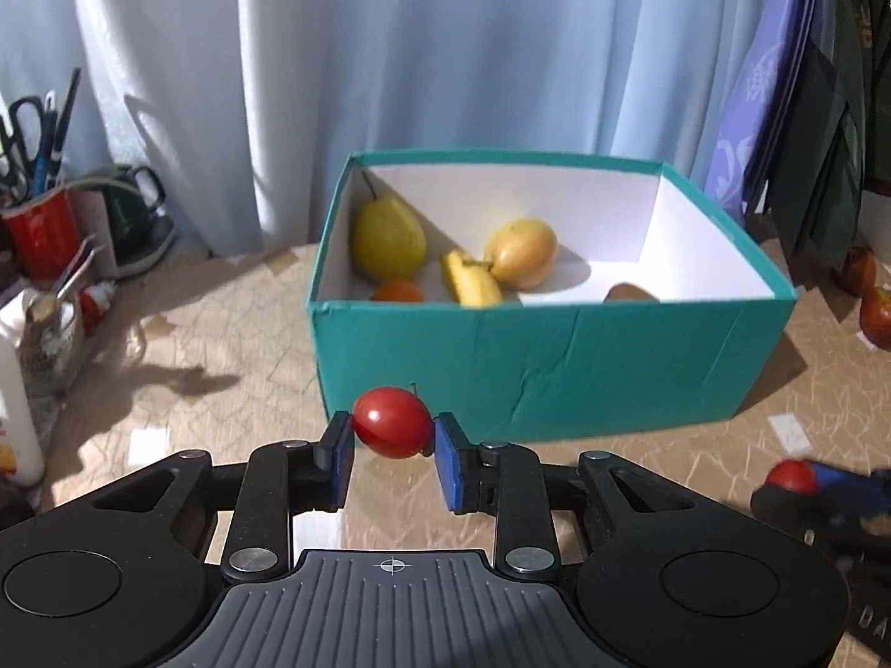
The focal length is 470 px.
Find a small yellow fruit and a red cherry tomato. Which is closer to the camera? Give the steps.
Small yellow fruit: at (520, 254), depth: about 36.2 cm
Red cherry tomato: at (390, 418), depth: about 14.3 cm
Compare the depths: 14.3 < 36.2
Closer: red cherry tomato
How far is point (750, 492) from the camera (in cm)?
22.0
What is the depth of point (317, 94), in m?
0.46
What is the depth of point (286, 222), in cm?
50.4
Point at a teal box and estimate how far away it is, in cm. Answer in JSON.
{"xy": [562, 361], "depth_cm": 22.6}
